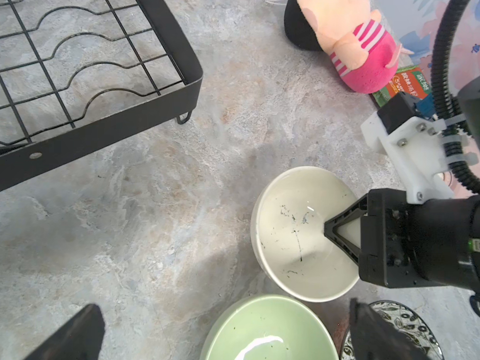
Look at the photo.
To grab the plush doll, should the operator jog the gripper to the right or left, as seen in the camera image?

right

Is the plush doll inside a full-height crop that spans from the image's left edge to the gripper?

no

